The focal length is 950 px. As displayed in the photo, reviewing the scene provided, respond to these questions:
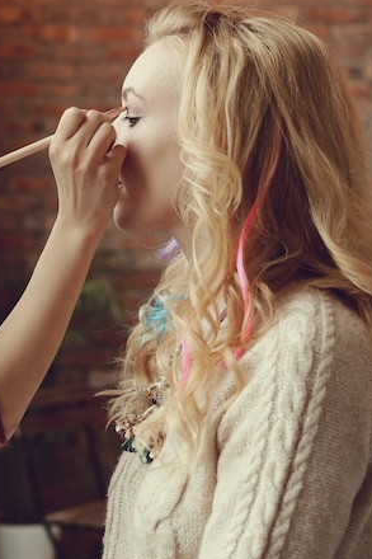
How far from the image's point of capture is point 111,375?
3.45m

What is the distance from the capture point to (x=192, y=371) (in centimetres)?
102

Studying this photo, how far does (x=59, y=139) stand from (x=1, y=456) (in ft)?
7.09

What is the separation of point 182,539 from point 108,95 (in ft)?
8.49

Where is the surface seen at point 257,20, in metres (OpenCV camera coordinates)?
(0.08, -0.30, 1.10)

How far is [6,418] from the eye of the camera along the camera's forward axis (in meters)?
1.07

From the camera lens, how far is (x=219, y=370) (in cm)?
102

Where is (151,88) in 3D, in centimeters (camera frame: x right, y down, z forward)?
(-4, -23, 112)

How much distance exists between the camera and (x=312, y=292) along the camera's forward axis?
0.99 meters

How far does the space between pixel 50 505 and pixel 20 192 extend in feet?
3.71

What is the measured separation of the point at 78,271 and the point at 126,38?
2.45 meters

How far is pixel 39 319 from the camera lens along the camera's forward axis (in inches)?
41.5

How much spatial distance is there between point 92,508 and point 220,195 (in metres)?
1.93

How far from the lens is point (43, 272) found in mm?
1058

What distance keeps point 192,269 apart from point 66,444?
243 centimetres

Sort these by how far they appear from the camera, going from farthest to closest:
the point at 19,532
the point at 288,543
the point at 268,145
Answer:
the point at 19,532
the point at 268,145
the point at 288,543

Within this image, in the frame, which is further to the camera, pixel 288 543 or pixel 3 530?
pixel 3 530

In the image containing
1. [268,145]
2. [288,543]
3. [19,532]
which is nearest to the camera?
[288,543]

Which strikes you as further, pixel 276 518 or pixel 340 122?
pixel 340 122

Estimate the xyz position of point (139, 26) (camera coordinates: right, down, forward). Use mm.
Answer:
(-168, -905, 3354)

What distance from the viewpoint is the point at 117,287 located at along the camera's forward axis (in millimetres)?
3432

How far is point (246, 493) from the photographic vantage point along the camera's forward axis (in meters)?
0.90

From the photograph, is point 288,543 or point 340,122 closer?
point 288,543
